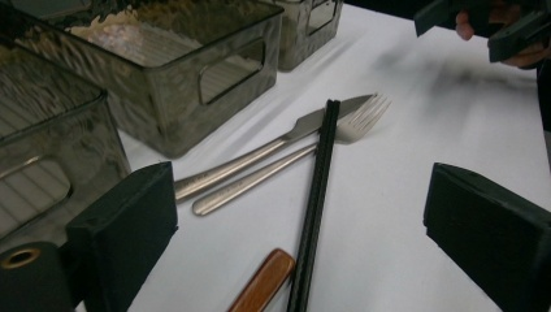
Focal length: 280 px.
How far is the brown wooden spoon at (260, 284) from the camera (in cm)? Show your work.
Physical size ≈ 1.4 cm
Endpoints: (252, 278), (274, 294)
Size in pixels = √((274 − 252)² + (294 − 278)²) = 27 px
Distance = focal length × physical size ÷ size in pixels = 280 × 1.4 ÷ 27 = 14.5 cm
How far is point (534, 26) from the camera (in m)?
0.222
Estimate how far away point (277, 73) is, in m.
0.323
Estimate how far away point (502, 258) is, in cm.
6.5
